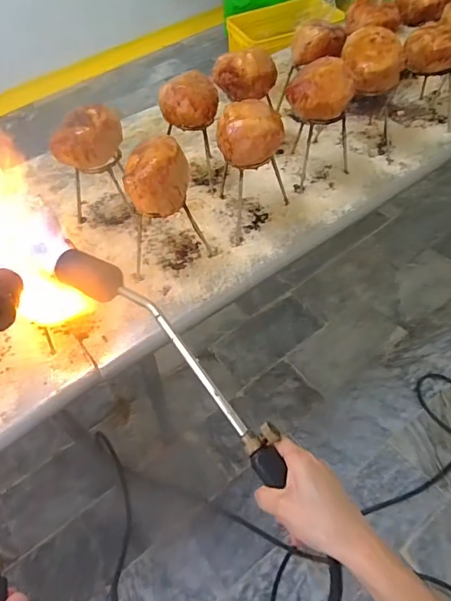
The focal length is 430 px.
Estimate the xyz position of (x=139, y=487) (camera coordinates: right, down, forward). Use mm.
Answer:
(-280, 600, 1422)

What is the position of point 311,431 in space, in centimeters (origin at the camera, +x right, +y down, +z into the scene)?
(25.7, 38.9, 133.7)

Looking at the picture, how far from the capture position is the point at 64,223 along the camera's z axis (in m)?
0.967

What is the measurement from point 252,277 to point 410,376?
946mm

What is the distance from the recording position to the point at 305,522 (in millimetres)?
379

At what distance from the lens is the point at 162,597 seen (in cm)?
118.5

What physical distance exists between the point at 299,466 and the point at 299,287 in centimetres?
133.6

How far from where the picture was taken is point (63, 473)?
4.399 ft

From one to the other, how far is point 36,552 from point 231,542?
0.559 meters

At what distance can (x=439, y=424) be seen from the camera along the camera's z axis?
1422 mm

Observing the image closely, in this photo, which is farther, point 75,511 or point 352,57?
point 75,511

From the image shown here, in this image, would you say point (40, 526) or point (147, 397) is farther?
point (147, 397)

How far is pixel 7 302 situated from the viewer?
0.506m

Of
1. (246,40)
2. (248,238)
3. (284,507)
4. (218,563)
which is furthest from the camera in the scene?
(246,40)

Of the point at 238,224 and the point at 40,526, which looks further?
the point at 40,526

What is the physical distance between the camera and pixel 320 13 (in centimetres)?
221.8

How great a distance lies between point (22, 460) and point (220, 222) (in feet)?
3.752

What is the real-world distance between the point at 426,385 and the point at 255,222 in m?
0.957

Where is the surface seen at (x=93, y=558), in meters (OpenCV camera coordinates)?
(-0.391, 0.757, 1.302)

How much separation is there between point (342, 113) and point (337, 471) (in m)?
0.953

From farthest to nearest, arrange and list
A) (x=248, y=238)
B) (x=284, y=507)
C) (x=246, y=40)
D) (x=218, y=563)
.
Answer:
1. (x=246, y=40)
2. (x=218, y=563)
3. (x=248, y=238)
4. (x=284, y=507)

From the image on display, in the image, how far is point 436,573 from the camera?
1.146 meters

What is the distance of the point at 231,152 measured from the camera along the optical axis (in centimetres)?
76.0
